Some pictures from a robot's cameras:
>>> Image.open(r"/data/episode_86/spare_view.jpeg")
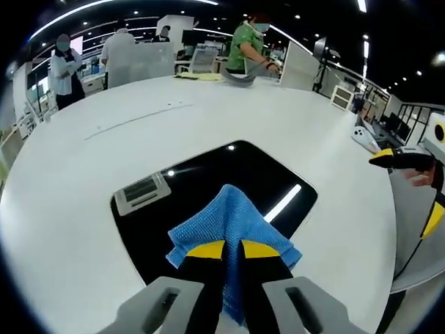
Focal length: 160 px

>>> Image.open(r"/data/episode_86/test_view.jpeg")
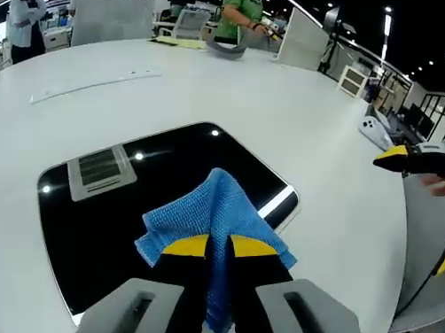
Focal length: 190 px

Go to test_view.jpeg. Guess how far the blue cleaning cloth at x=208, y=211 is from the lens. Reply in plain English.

The distance between the lens and the blue cleaning cloth at x=208, y=211 is 12.4 cm.

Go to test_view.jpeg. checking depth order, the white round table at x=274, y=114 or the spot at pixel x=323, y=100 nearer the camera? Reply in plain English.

In the depth comparison of the white round table at x=274, y=114 and the spot at pixel x=323, y=100, the closer one is the white round table at x=274, y=114.

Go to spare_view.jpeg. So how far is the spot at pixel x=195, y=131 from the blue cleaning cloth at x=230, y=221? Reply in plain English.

The distance of the spot at pixel x=195, y=131 from the blue cleaning cloth at x=230, y=221 is about 20.7 cm.

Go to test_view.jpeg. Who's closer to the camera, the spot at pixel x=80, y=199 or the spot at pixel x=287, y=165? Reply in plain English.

Measured from the camera, the closer of the spot at pixel x=80, y=199 and the spot at pixel x=287, y=165 is the spot at pixel x=80, y=199.

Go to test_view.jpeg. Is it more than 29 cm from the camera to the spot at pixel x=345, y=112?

yes

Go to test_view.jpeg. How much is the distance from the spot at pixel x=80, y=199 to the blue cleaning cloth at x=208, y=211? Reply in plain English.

The Euclidean distance from the spot at pixel x=80, y=199 to the blue cleaning cloth at x=208, y=211 measures 10.9 cm.

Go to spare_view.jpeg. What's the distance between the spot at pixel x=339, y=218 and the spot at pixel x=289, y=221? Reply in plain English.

Between the spot at pixel x=339, y=218 and the spot at pixel x=289, y=221, the distance is 9.0 cm.

